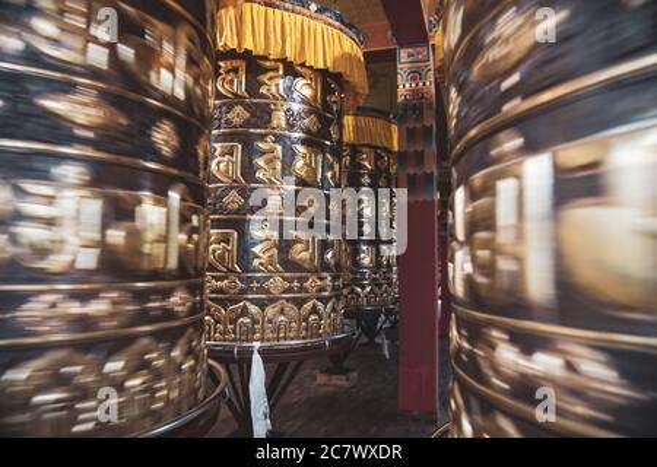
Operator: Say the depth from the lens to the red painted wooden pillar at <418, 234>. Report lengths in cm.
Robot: Approx. 388cm.
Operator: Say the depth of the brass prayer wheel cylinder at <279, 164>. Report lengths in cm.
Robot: Approx. 304cm.
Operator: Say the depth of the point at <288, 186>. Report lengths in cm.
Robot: Approx. 304cm.
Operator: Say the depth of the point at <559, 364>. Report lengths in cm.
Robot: Approx. 151cm.
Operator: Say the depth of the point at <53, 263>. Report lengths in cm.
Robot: Approx. 170cm.
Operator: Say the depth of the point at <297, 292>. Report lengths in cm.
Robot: Approx. 299cm.
